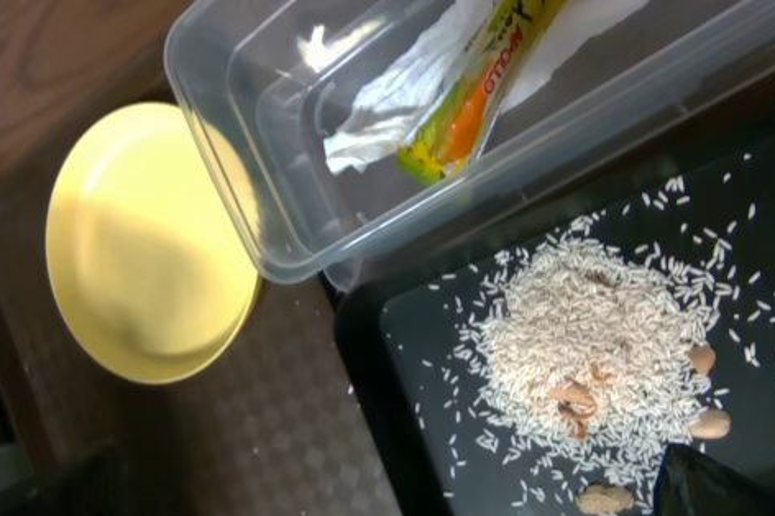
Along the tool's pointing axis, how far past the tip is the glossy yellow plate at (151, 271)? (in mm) 272 mm.
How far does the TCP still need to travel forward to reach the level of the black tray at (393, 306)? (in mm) 209 mm.
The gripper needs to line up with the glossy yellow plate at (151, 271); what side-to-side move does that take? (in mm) Left by 166 mm.
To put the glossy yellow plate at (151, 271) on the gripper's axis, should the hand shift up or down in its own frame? Down.
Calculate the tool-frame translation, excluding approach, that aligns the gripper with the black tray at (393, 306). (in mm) Right by 3 mm and down by 65 mm.
